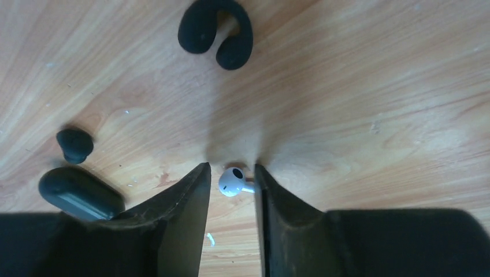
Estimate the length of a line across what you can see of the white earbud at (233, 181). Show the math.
True size ≈ 1.6 cm
Endpoints: (218, 184), (245, 179)
Apparent size = √((245 − 218)² + (184 − 179)²) = 27 px
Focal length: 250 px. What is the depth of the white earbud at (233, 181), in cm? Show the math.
Depth = focal length × true size ÷ apparent size = 250 × 1.6 ÷ 27 = 14.8 cm
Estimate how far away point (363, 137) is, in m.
0.118
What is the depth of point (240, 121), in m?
0.125
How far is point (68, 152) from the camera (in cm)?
14.9
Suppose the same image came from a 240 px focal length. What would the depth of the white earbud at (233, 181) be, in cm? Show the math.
Depth = focal length × true size ÷ apparent size = 240 × 1.6 ÷ 27 = 14.2 cm
